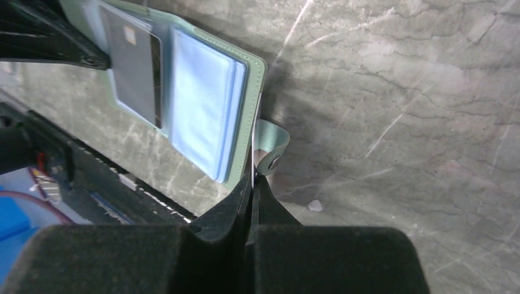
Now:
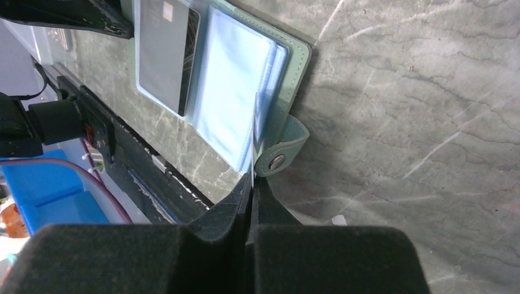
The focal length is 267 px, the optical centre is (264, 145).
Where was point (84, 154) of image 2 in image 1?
[33, 185]
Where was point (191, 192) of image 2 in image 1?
[166, 205]
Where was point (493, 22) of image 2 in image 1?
[415, 28]
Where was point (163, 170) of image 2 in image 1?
[133, 188]
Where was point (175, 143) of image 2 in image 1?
[146, 157]
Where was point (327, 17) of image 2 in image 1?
[289, 29]
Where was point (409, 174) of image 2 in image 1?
[369, 153]
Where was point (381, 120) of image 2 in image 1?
[342, 111]
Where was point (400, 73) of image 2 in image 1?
[352, 71]
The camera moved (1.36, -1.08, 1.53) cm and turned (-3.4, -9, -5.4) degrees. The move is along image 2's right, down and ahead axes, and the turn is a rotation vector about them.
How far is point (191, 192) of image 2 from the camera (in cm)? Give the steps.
In image 1: (166, 205)
Lens distortion: small
Corrected for the turn = (166, 205) rotated by (3.4, 9, 5.4) degrees = (208, 179)
Disparity in x = 208 - 191 = 17 px
Pixels from centre = 208 - 264 = -56 px
Depth = (focal length * move right - pixels from centre * move ahead) / disparity = (267 * 1.36 - (-56) * 1.53) / 17 = (363.12 - (-85.68)) / 17 = 448.8 / 17 = 26.4 cm
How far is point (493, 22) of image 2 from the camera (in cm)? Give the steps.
In image 1: (415, 28)
Lens distortion: small
Corrected for the turn = (415, 28) rotated by (3.4, 9, 5.4) degrees = (495, 13)
Disparity in y = 13 - 22 = -9 px, too small to triangulate
Estimated depth ~ 9.1 cm
